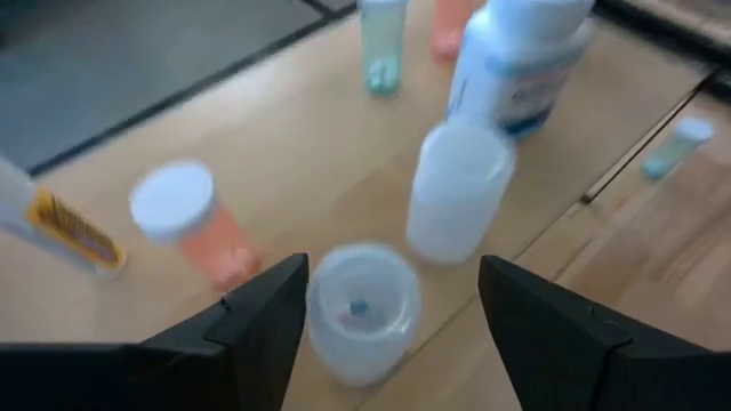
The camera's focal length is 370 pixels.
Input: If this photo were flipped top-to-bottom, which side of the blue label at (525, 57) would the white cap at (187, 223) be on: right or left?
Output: left
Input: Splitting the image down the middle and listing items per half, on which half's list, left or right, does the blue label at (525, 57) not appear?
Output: left
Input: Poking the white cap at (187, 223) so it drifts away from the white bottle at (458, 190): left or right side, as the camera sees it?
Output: right
